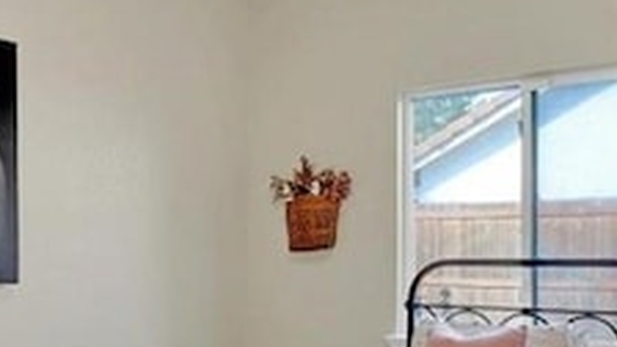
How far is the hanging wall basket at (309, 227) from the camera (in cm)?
413.7
